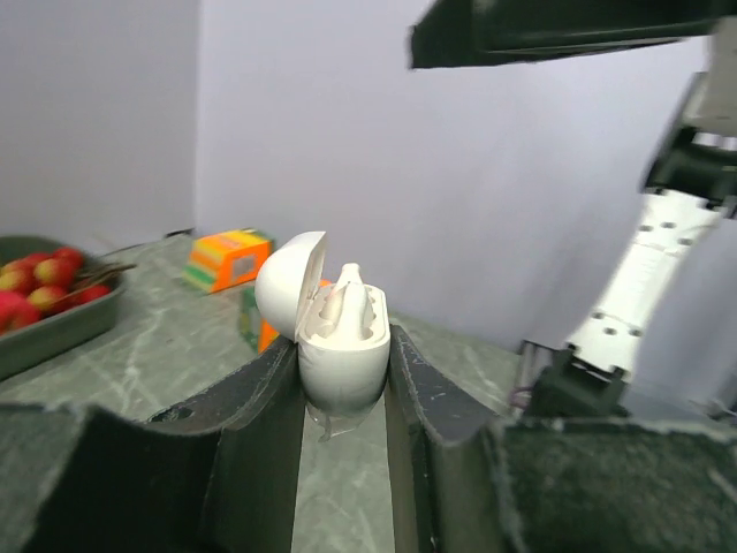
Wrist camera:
* **depth at the white charging case located at (x=343, y=357):** 4.2 in
* **3D dist the white earbud located at (x=346, y=302) to the white charging case located at (x=343, y=357):** 0.6 in
* **the white earbud located at (x=346, y=302)/point (x=485, y=78) closer to camera:** The white earbud located at (x=346, y=302)
* **point (x=197, y=380) or point (x=399, y=122) farther away:** Point (x=399, y=122)
